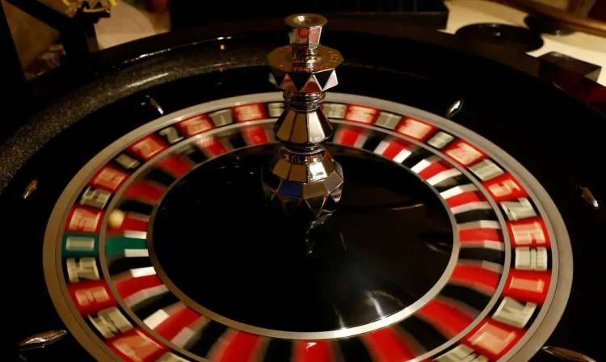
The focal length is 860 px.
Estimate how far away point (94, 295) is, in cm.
81.0
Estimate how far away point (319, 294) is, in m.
0.808
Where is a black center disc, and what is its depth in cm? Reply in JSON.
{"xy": [292, 259], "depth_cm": 84.4}
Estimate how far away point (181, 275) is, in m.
0.827
